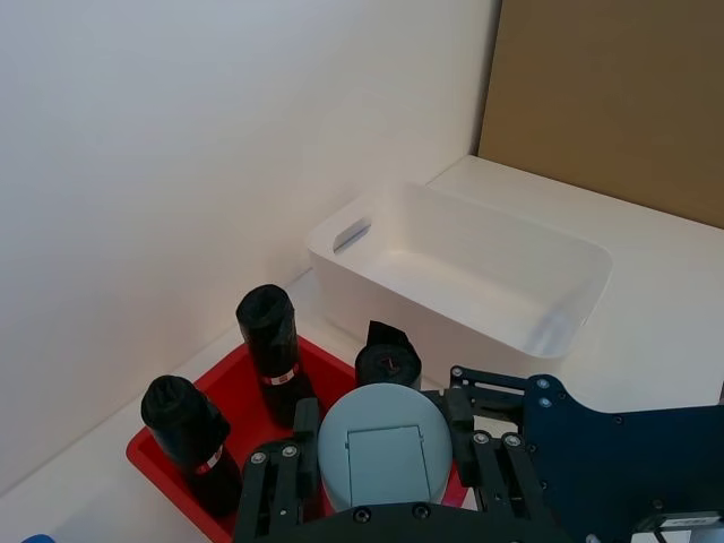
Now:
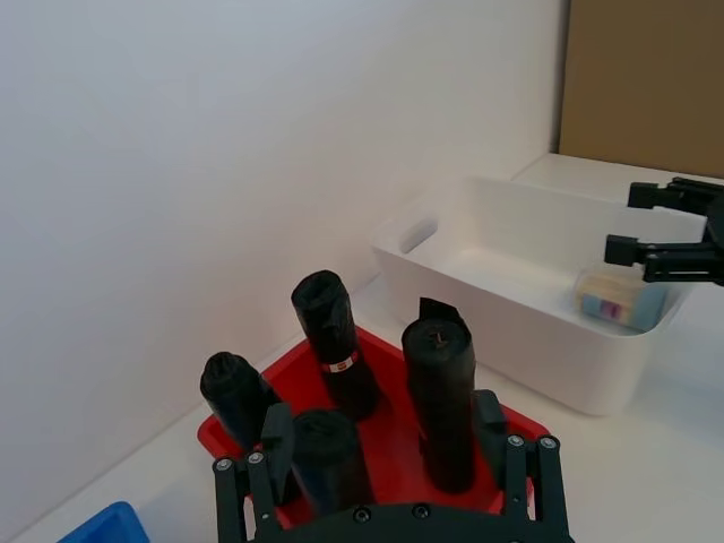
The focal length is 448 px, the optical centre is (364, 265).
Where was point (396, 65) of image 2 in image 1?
[340, 64]
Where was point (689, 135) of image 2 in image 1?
[591, 154]
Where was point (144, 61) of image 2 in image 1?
[70, 43]
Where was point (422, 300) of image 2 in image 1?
[372, 324]
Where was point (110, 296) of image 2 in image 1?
[20, 306]
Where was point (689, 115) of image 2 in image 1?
[592, 137]
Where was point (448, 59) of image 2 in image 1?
[389, 61]
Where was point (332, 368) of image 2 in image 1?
[273, 381]
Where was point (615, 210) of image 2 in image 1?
[535, 229]
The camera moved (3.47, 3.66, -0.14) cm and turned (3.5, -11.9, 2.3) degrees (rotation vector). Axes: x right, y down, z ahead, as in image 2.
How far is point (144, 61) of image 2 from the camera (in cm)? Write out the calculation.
Match in image 1: (70, 43)
Lens distortion: small
Corrected for the turn = (70, 43) rotated by (-3.5, 11.9, -2.3) degrees = (187, 105)
Disparity in y = 105 - 61 = 44 px
Pixels from centre = 105 - 265 = -160 px
Depth = (focal length × move down - pixels from centre × move ahead) / disparity = (448 × 3.66 - (-160) × (-0.14)) / 44 = (1639.68 - 22.4) / 44 = 1617.28 / 44 = 36.8 cm
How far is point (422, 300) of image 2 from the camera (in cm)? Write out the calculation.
Match in image 1: (372, 324)
Lens distortion: small
Corrected for the turn = (372, 324) rotated by (-3.5, 11.9, -2.3) degrees = (470, 352)
Disparity in y = 352 - 300 = 52 px
Pixels from centre = 352 - 265 = 87 px
Depth = (focal length × move down - pixels from centre × move ahead) / disparity = (448 × 3.66 - 87 × (-0.14)) / 52 = (1639.68 - (-12.18)) / 52 = 1651.86 / 52 = 31.8 cm
